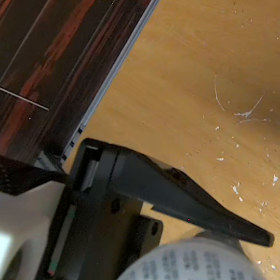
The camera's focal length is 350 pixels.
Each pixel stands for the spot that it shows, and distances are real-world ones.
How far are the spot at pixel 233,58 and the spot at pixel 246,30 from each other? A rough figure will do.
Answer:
They're about 5 centimeters apart.
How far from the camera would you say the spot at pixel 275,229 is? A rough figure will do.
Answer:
The spot at pixel 275,229 sits about 42 centimeters away.
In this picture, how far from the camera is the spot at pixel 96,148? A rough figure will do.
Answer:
Roughly 19 centimeters.
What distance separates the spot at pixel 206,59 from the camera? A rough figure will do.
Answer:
Somewhere near 57 centimeters.
